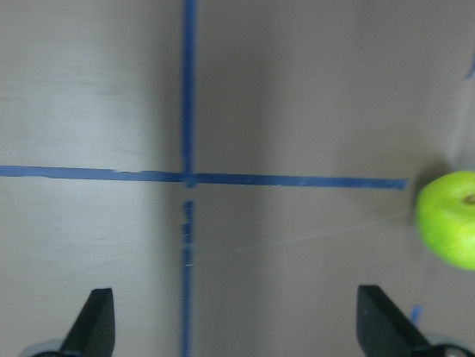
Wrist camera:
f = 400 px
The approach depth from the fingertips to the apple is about 16.5 centimetres.
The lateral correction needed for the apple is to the right.
